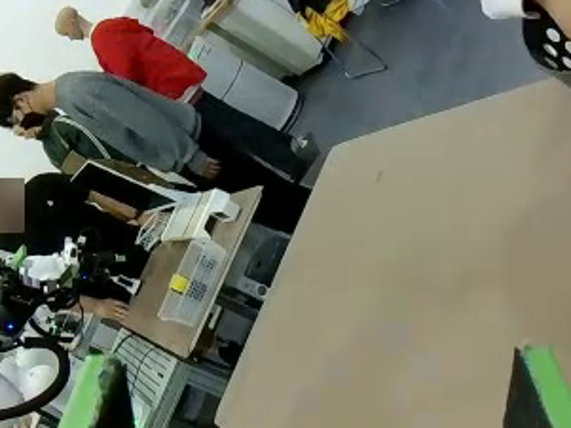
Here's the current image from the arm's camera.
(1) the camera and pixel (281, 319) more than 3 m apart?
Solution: no
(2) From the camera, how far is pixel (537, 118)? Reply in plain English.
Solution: About 0.82 m.
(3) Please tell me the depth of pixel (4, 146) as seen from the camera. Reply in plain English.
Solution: Estimated at 3.92 m.
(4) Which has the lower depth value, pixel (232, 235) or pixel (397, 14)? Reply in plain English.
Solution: Pixel (232, 235) is closest.
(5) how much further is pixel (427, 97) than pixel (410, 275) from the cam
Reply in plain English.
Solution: The gap is 2.20 m.
